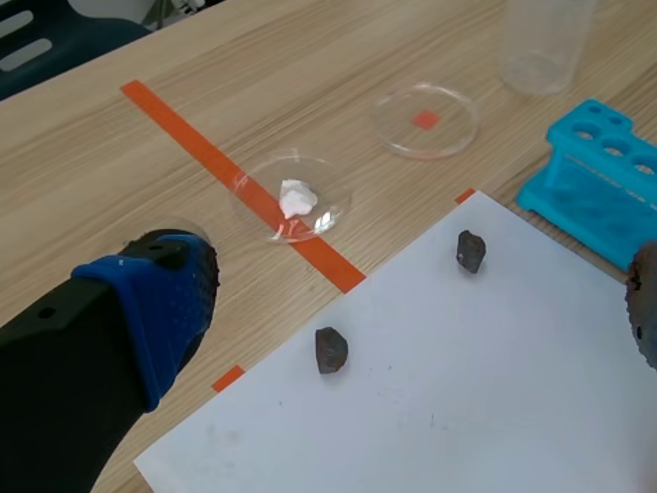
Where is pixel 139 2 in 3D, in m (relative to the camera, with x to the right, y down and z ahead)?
(-0.610, -0.793, 1.846)

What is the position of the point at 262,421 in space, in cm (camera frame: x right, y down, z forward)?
(-3.8, 10.2, 32.0)

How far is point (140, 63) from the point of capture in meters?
0.559

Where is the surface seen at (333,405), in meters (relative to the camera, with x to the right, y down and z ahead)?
(0.003, 0.094, 0.322)

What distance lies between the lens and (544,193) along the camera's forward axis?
0.385 meters

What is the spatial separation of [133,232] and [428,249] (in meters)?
0.218

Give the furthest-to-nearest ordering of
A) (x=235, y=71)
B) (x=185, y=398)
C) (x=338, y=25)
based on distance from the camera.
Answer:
1. (x=338, y=25)
2. (x=235, y=71)
3. (x=185, y=398)

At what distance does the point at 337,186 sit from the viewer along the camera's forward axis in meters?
0.432

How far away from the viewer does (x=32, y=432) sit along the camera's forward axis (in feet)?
0.243

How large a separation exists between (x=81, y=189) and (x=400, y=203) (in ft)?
0.834

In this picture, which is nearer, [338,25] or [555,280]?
[555,280]

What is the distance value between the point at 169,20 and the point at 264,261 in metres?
1.748

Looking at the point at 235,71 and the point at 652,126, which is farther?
the point at 235,71

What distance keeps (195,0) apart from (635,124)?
5.550ft

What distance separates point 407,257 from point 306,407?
12.6 cm

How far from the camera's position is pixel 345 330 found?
13.87 inches

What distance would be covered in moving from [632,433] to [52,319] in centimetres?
31.4

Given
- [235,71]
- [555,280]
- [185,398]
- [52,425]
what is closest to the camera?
[52,425]

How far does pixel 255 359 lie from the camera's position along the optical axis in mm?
346

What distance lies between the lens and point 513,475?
0.287 meters

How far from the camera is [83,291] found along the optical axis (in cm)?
8.8

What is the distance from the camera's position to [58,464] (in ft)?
0.259
